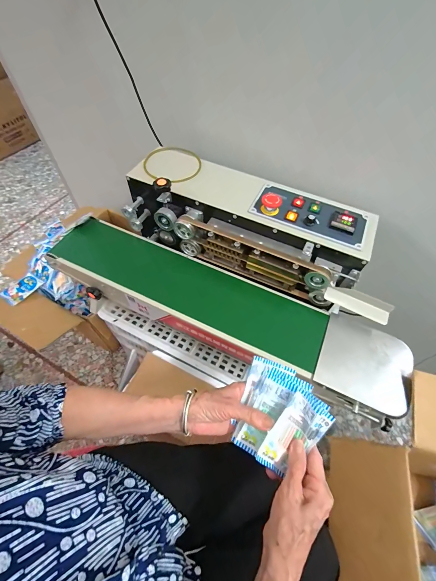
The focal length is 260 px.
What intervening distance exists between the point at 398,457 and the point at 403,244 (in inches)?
19.87

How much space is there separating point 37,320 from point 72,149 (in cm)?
81.2

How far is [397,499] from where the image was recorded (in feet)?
1.31

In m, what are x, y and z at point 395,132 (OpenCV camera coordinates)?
(0.374, -0.335, 0.560)

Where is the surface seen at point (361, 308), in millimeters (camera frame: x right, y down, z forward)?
(285, 35, 525)

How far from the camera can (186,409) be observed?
0.36 meters

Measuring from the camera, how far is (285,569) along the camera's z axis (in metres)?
0.26

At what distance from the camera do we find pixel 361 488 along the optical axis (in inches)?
17.06

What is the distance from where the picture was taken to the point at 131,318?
2.288 ft

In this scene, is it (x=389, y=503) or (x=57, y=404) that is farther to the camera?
(x=389, y=503)

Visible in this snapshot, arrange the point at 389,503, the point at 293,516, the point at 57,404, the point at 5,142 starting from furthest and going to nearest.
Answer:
the point at 5,142 → the point at 389,503 → the point at 57,404 → the point at 293,516

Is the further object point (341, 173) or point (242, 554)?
point (341, 173)

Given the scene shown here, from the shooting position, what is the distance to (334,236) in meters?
0.52

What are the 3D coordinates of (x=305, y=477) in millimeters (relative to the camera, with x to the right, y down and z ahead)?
(102, 218, 309)

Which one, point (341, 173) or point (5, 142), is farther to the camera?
point (5, 142)

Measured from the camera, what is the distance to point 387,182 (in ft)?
2.02

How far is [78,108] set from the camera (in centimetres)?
90.8

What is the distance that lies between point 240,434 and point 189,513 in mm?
171

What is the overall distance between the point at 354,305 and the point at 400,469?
0.900ft

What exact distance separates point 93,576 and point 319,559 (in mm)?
330

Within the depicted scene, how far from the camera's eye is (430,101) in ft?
1.72

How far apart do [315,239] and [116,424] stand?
0.46 m

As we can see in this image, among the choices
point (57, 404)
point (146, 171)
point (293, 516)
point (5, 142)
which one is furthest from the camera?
point (5, 142)
